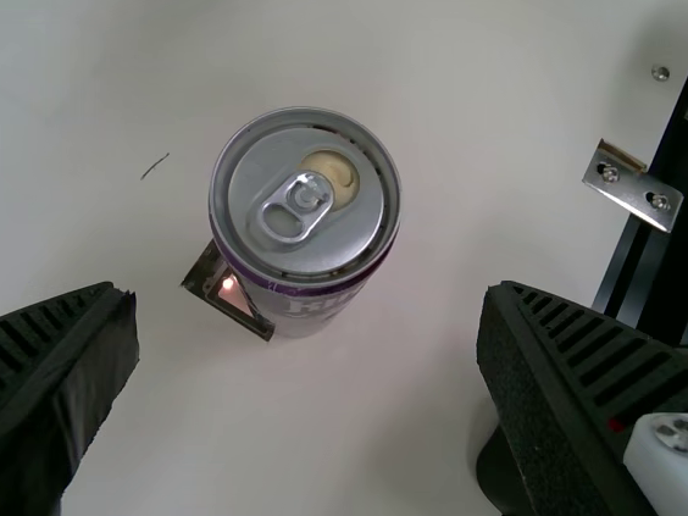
| the spot at column 189, row 454 depth (from camera) | 0.254 m |
| the spot at column 234, row 127 depth (from camera) | 0.298 m |
| the spot at column 564, row 247 depth (from camera) | 0.311 m |
